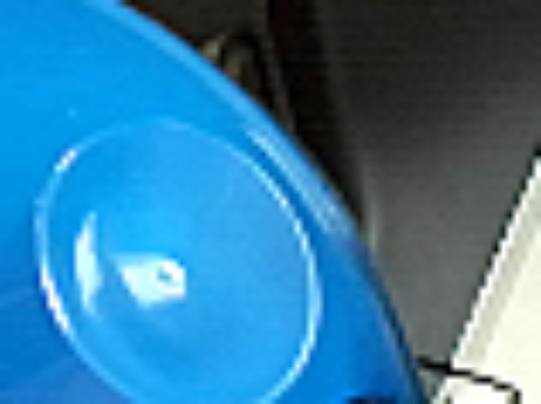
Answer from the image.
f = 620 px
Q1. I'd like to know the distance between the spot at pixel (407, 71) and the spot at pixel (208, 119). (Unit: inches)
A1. Around 10.4 inches.

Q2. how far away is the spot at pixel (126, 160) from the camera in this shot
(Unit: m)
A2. Around 0.180 metres.

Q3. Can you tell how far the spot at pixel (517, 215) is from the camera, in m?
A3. Around 0.374 metres.

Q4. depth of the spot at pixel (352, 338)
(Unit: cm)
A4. Around 12.0 centimetres.

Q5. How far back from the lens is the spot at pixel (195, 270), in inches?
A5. Around 7.1 inches.

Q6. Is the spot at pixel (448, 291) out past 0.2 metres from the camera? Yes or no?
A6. Yes.

